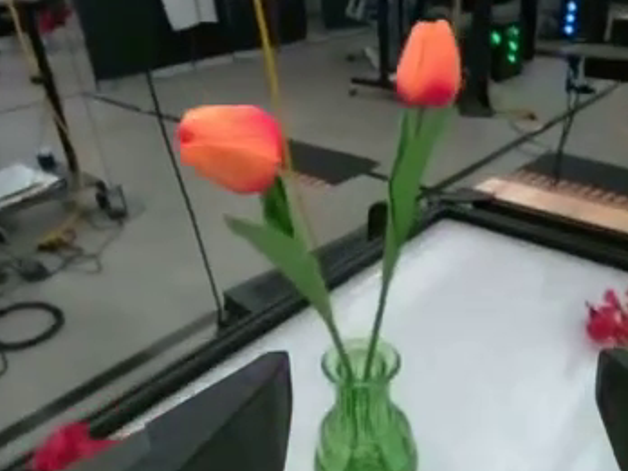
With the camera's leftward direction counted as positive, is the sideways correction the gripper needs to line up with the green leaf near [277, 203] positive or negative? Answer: positive
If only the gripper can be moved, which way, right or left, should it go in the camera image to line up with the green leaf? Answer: left
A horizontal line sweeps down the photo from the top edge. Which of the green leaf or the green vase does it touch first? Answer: the green leaf
